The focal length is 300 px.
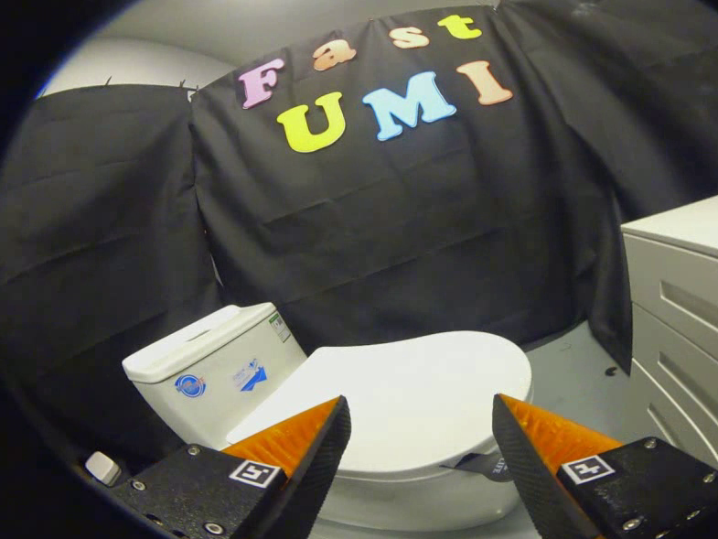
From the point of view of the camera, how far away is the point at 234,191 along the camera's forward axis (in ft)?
3.643

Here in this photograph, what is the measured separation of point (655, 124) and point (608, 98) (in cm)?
19.5

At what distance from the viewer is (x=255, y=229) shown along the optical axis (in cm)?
112.6

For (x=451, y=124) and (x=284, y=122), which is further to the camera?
(x=284, y=122)

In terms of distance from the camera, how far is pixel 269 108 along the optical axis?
3.757 ft

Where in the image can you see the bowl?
(417, 497)

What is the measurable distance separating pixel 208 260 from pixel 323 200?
0.507 metres

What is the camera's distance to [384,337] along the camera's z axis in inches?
44.50

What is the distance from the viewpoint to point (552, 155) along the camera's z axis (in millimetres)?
872

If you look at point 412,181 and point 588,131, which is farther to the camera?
point 412,181

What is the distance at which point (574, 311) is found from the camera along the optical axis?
0.993m

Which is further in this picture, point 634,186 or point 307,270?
point 307,270

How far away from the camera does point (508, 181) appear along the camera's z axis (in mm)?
957

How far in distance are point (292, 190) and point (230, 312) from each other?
2.273 feet

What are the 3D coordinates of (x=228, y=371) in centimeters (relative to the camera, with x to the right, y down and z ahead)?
(-21.2, 17.4, 41.2)

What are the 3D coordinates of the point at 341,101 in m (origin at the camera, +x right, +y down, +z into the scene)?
(-0.118, -0.813, 1.090)

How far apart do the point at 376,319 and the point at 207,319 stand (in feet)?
2.207

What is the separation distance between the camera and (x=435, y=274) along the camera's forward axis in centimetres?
107.5

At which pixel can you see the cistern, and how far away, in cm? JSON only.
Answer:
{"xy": [216, 370], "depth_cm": 39.9}
